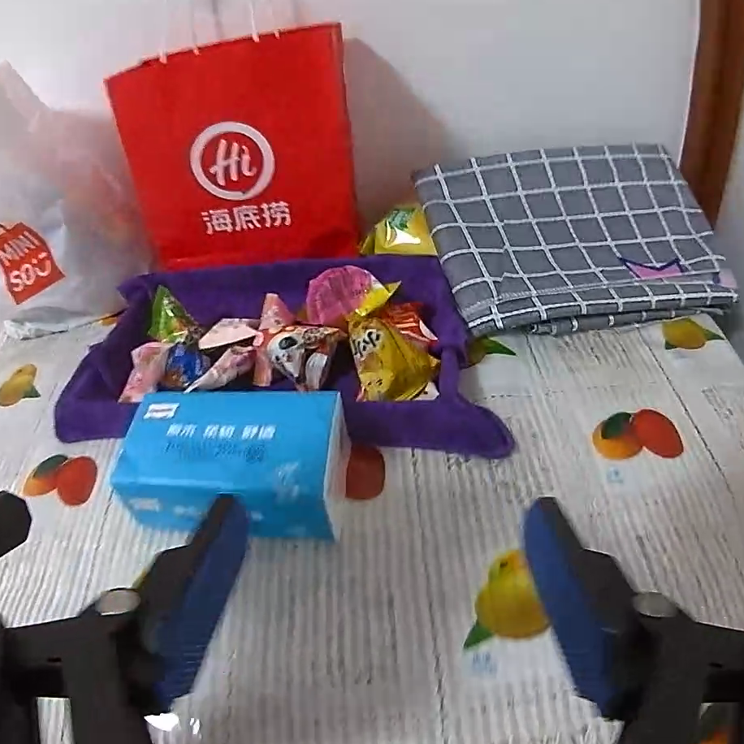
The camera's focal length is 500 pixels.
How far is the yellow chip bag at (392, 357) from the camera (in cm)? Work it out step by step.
Actual size ≈ 6.5 cm
Opposite edges: (353, 358), (433, 356)
Size in the image = √((433 - 353)² + (358 - 356)²) = 80 px
Depth = focal length × actual size / size in the image = 500 × 6.5 / 80 = 40.6 cm
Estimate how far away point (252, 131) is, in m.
0.42
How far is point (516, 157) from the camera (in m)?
0.53
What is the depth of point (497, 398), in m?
0.41
